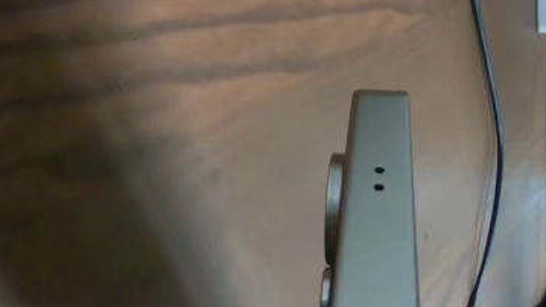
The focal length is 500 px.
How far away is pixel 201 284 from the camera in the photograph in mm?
178

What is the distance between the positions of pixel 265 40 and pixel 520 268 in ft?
1.290

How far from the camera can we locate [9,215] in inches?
5.26

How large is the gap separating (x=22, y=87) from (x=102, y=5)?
0.100 feet

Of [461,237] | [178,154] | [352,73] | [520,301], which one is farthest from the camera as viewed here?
[520,301]

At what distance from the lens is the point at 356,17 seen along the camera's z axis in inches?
8.83

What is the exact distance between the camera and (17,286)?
136mm

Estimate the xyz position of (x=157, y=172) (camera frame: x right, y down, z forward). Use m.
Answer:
(-0.035, 0.006, 0.161)

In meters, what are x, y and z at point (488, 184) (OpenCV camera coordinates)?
(0.169, 0.024, 0.366)

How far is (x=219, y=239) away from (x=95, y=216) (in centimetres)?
4.7

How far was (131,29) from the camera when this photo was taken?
150 mm

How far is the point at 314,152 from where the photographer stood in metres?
0.213

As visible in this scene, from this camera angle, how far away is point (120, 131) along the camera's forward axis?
5.96 inches

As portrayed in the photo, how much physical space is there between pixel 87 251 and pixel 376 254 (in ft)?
0.326

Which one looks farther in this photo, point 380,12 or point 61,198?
point 380,12

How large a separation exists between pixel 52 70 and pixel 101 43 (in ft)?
0.049

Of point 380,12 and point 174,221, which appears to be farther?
point 380,12

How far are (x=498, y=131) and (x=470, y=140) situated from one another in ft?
0.143

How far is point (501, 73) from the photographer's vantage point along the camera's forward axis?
35.9 cm

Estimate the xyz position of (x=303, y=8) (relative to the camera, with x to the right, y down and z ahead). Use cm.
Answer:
(1.3, -5.8, 19.9)

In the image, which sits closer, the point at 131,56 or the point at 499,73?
the point at 131,56

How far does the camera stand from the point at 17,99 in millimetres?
132

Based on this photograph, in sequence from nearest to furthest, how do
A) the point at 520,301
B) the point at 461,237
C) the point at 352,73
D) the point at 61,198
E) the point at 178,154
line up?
the point at 61,198 → the point at 178,154 → the point at 352,73 → the point at 461,237 → the point at 520,301
